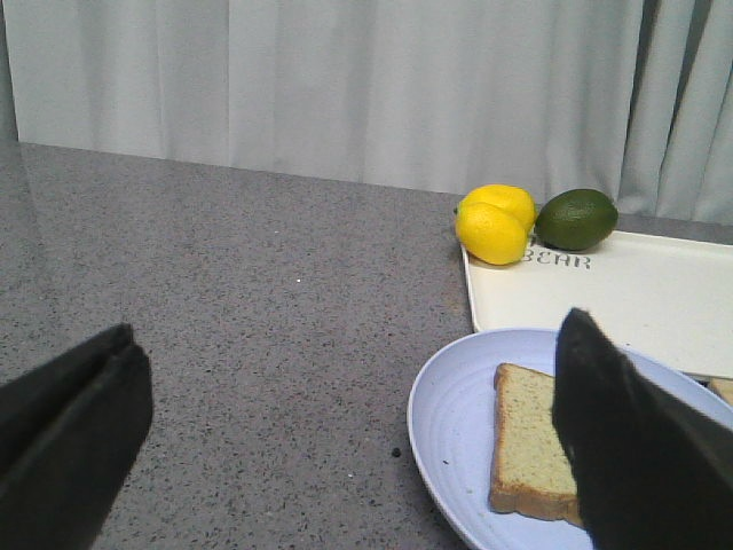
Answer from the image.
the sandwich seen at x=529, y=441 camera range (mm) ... 339
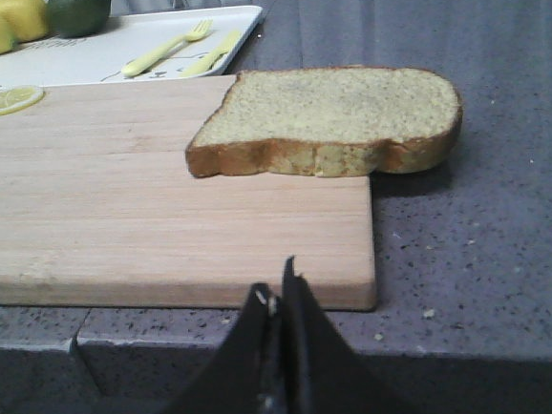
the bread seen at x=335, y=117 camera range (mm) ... 258
